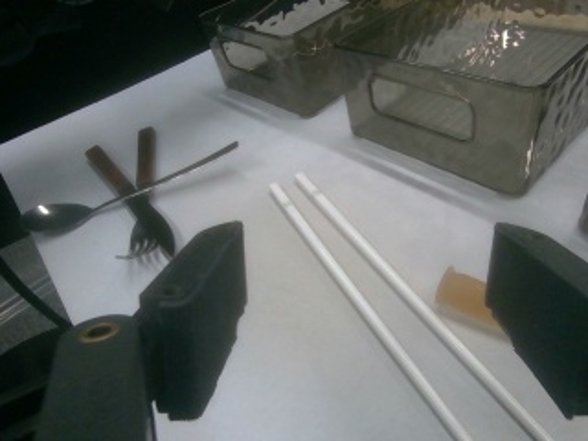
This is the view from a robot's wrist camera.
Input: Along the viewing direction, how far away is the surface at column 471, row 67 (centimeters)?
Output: ~36.8 cm
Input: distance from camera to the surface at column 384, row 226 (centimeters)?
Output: ~25.3 cm
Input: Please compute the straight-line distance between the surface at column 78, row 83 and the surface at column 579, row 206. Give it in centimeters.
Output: ~120.2 cm
